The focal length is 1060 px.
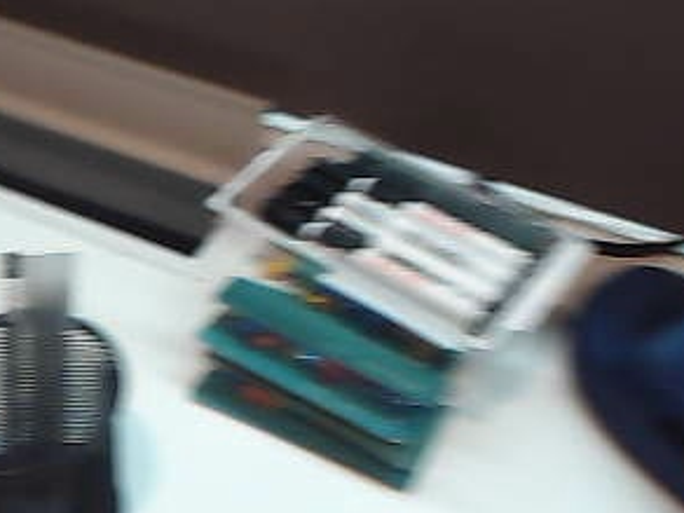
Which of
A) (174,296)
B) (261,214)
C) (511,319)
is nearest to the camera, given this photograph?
(511,319)

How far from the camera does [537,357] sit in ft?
2.031

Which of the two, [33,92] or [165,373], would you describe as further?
[33,92]

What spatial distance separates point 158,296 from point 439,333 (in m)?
0.180

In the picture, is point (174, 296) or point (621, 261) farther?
point (621, 261)

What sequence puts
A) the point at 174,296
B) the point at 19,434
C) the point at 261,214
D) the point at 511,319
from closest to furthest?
the point at 19,434, the point at 511,319, the point at 261,214, the point at 174,296

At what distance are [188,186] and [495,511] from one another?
0.957ft

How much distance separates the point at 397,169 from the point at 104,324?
0.189m

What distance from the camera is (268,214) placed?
57.2cm

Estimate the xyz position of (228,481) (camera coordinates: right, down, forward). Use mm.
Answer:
(-58, 114, 539)

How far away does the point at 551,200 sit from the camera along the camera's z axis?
0.693 meters

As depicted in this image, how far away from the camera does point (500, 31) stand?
61.8 centimetres

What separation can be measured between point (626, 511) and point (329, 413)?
6.06 inches

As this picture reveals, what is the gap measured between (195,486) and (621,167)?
0.314 meters

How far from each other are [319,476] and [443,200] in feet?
0.532

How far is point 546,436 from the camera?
0.578 metres

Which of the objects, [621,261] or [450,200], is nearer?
[450,200]

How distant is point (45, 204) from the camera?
0.674 m

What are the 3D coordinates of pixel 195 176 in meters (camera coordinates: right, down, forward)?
(-0.098, -0.053, 0.705)

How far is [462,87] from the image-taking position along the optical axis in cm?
65.3

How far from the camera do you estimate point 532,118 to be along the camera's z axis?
0.650 meters

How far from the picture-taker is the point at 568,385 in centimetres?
60.5

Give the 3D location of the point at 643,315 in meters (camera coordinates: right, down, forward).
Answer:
(0.160, 0.031, 0.592)
